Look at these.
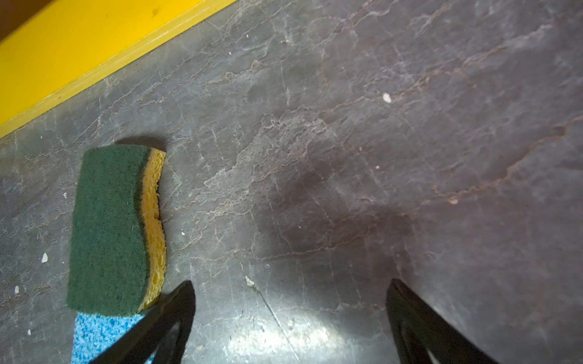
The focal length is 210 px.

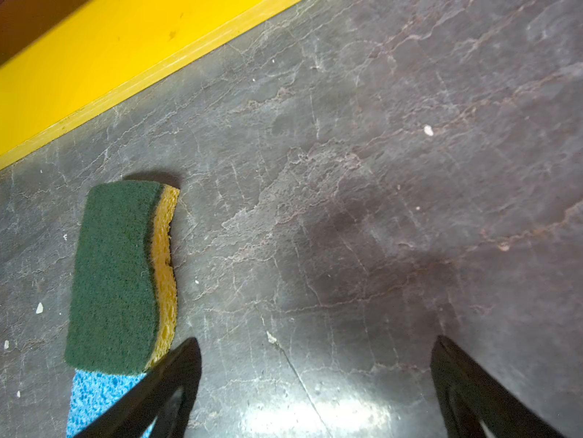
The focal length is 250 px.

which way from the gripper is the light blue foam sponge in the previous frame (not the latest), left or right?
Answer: left
